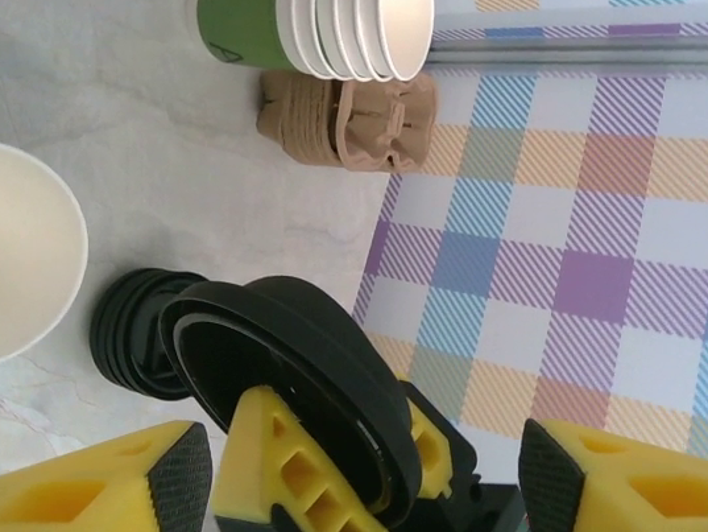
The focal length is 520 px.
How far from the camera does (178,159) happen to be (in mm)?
409

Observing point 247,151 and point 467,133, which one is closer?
point 247,151

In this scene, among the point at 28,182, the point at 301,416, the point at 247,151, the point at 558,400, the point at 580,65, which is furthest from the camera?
the point at 580,65

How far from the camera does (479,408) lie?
0.707 m

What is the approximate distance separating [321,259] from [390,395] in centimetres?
50.6

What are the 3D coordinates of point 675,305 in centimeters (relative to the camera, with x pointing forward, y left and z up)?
(64.0, -40.3, -5.0)

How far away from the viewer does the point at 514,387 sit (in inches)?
27.35

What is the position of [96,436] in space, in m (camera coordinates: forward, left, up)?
(0.389, 0.192, -0.127)

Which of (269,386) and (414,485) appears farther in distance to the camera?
(269,386)

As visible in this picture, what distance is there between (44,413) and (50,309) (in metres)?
0.160

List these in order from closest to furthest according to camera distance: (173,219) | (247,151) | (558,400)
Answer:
(173,219), (247,151), (558,400)

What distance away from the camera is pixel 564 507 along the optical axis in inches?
2.97

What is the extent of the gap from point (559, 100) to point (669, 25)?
6.40 inches

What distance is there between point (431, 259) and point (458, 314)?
0.309ft

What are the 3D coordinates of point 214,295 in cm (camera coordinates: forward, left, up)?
(12.4, 3.3, -0.7)

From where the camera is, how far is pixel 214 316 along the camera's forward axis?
0.129 m

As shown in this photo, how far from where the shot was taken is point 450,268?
771 mm

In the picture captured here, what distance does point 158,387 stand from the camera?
1.164 feet

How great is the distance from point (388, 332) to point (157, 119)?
494 mm

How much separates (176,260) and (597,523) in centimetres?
40.3

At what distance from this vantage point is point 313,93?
0.425 m

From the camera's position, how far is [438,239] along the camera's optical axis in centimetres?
78.9

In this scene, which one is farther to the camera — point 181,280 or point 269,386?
point 181,280
